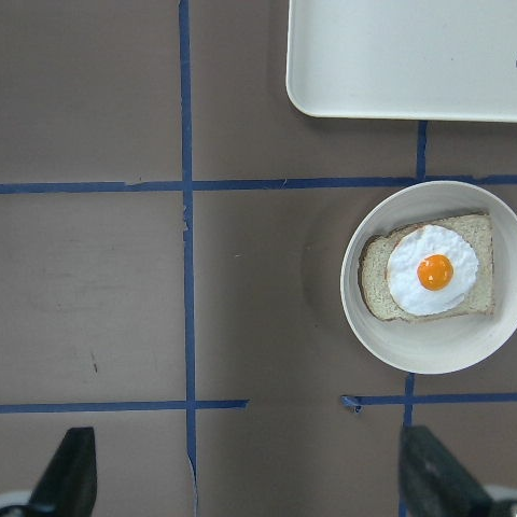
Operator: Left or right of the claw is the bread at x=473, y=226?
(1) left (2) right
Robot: (2) right
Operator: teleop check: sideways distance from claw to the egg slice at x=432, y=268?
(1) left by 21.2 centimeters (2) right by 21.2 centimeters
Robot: (2) right by 21.2 centimeters
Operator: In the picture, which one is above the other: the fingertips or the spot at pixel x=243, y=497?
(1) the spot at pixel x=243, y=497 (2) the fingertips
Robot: (2) the fingertips
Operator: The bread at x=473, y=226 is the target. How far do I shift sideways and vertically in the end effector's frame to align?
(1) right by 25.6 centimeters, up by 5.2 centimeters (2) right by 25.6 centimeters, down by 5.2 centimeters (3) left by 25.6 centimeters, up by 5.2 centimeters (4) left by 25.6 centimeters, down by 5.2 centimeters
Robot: (1) right by 25.6 centimeters, up by 5.2 centimeters
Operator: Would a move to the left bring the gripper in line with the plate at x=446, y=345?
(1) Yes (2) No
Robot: (2) No
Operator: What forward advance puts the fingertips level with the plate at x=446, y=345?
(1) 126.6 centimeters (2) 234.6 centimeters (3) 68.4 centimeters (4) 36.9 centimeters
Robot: (4) 36.9 centimeters
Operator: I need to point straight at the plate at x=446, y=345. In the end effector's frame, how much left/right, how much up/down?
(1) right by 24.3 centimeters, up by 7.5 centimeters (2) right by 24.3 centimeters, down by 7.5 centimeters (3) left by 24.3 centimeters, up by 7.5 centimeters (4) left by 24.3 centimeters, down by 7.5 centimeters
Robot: (2) right by 24.3 centimeters, down by 7.5 centimeters
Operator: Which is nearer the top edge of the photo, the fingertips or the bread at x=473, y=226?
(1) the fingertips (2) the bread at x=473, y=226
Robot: (2) the bread at x=473, y=226
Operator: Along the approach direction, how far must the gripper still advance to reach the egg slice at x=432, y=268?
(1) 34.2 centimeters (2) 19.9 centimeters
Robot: (1) 34.2 centimeters
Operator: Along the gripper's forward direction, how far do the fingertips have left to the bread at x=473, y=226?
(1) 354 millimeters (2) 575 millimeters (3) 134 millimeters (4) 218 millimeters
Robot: (1) 354 millimeters
